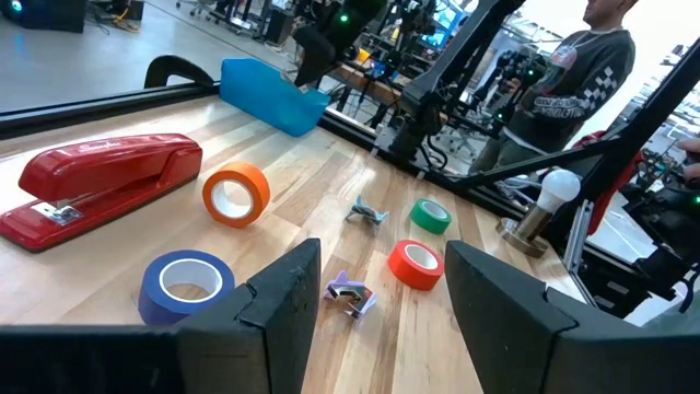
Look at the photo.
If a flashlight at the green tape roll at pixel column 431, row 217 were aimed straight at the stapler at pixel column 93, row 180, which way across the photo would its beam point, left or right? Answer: left
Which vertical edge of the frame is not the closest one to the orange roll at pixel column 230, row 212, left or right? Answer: right
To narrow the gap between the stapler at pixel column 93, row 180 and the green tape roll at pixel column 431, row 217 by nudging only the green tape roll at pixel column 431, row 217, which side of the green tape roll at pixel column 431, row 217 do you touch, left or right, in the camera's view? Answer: right
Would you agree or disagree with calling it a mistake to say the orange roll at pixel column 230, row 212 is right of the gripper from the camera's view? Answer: agree
